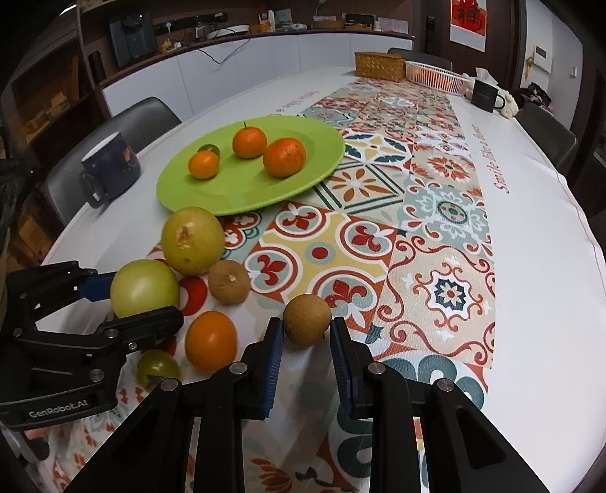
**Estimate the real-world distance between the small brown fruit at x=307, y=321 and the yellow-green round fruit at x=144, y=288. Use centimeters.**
About 9.6 cm.

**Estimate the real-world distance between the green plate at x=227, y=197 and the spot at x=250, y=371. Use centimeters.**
About 16.5 cm.

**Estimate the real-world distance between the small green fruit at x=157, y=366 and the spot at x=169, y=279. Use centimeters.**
About 5.4 cm.

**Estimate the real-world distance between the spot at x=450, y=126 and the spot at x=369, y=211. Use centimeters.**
About 33.5 cm.

